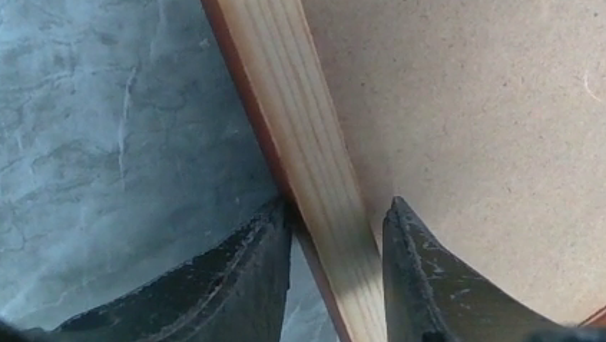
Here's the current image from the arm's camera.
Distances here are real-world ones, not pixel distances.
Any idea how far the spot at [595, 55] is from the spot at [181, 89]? 11.1 centimeters
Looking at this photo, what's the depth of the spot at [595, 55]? 16.1 centimeters
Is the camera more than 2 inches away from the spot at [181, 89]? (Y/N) Y
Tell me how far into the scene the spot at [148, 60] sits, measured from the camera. 12.3 centimeters
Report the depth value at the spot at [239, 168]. 14.3 centimeters
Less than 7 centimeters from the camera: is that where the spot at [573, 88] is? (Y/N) N
